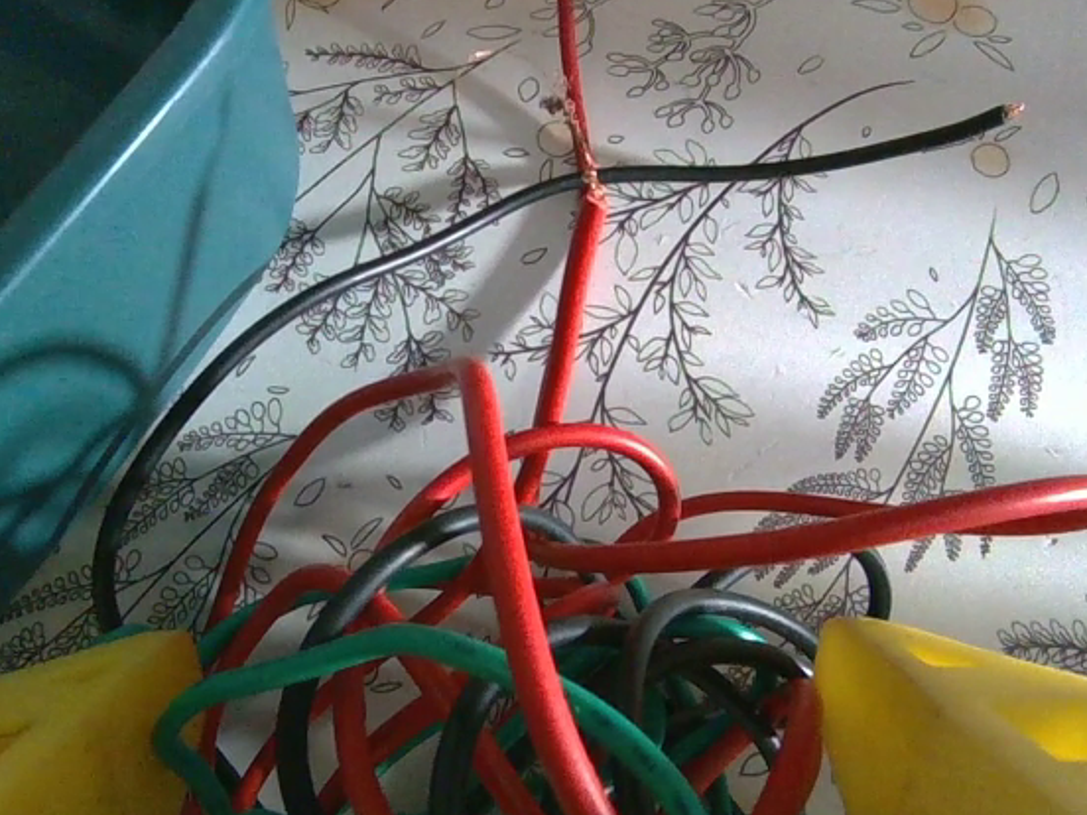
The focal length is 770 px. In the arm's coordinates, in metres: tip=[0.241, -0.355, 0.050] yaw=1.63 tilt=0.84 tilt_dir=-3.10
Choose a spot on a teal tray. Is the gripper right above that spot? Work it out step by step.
Teal tray: at (75, 152)
Spot straight below the gripper: (505, 665)
Error right in the picture ~ -0.043 m
Error up in the picture ~ 0.049 m
Picture right, in the arm's axes = (cos(yaw), sin(yaw)) = (cos(1.63), sin(1.63)) = (-0.059, 0.998)
Picture up, in the arm's axes = (-sin(yaw), cos(yaw)) = (-0.998, -0.059)
Move = error right * picture right + error up * picture up = -0.043 * (-0.059, 0.998) + 0.049 * (-0.998, -0.059) = (-0.046, -0.046) m
New position = tip + move = (0.241, -0.355) + (-0.046, -0.046) = (0.195, -0.401) m
Distance to move = sqrt((-0.046)**2 + (-0.046)**2) = 0.065 m
Lined up (within 0.02 m)? 0.065 >= 0.02, so no
